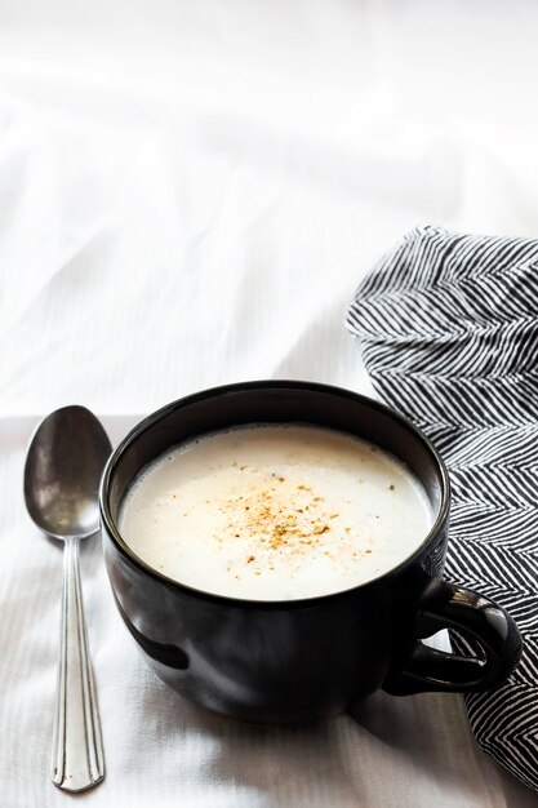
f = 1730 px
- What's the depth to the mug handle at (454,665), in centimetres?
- Roughly 54.6 cm from the viewpoint.
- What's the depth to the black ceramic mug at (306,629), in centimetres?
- Roughly 50.9 cm from the viewpoint.
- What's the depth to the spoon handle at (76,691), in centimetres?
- Roughly 57.5 cm from the viewpoint.
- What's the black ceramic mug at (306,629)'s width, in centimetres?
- Just about 10.4 cm.
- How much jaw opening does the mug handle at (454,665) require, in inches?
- It measures about 1.4 in.
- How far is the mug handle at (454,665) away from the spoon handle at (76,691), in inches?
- Somewhere around 5.0 in.
